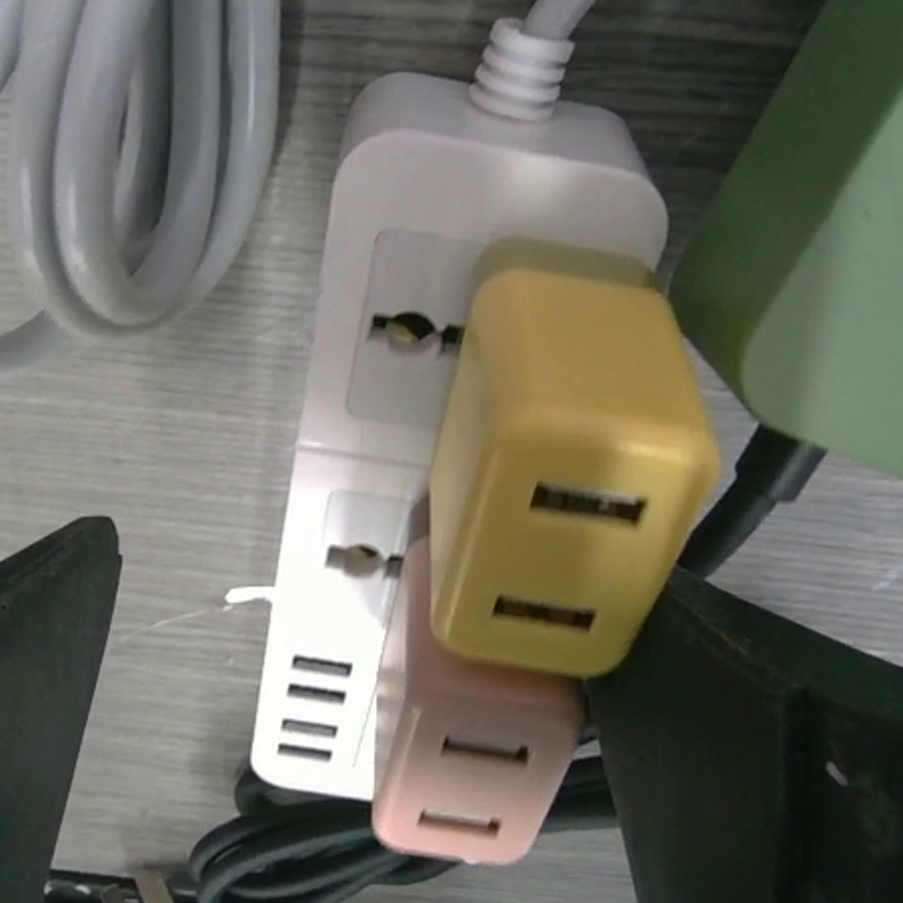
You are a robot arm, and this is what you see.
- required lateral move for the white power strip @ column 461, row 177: right
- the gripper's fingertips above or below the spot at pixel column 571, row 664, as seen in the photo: above
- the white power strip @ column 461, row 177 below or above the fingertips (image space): above
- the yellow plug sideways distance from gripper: right by 1 inch
